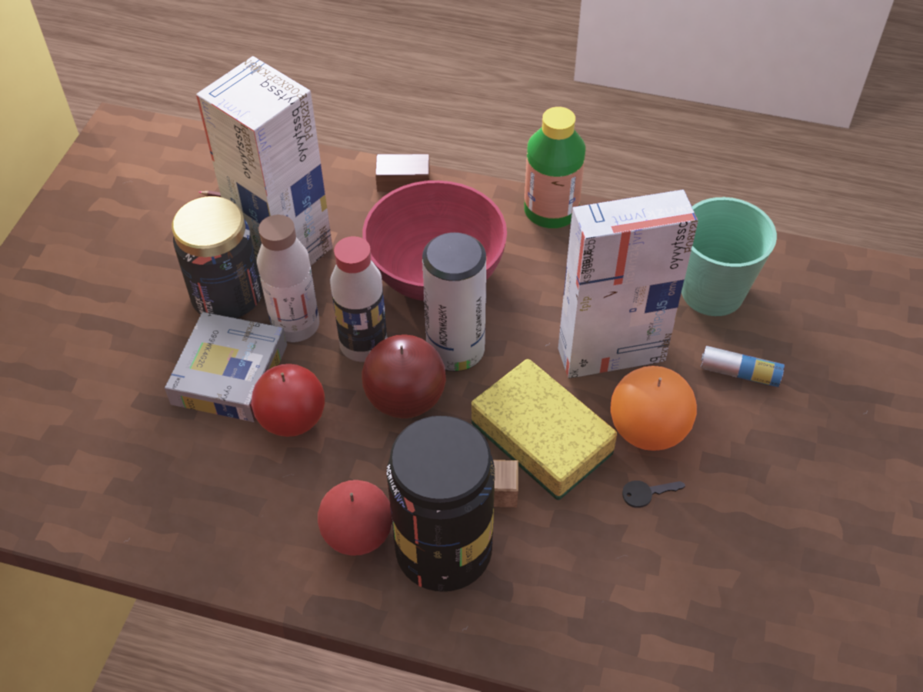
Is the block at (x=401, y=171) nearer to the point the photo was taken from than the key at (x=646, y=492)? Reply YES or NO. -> NO
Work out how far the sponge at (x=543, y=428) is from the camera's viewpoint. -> It's 94.6 cm away.
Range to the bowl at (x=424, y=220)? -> Estimated at 110.9 cm.
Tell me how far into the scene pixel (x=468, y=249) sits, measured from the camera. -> Pixel (x=468, y=249) sits about 93.3 cm away.
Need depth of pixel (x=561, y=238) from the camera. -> Looks like 112.1 cm.
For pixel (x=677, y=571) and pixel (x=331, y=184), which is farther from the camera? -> That would be pixel (x=331, y=184).
